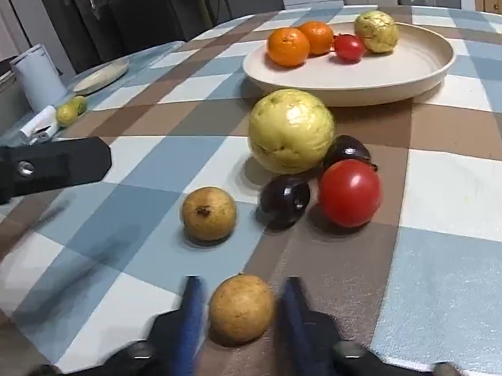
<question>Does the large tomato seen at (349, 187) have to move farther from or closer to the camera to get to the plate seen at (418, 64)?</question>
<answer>Farther</answer>
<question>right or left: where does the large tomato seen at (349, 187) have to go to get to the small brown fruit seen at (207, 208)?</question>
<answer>Left</answer>
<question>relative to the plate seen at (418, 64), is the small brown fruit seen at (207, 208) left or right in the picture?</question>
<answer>Left</answer>
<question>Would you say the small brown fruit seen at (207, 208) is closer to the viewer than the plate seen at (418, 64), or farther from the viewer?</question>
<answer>Closer</answer>
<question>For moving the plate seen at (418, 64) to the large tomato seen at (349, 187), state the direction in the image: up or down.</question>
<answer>Down</answer>
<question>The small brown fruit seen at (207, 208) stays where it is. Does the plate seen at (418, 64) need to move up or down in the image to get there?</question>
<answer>Down</answer>
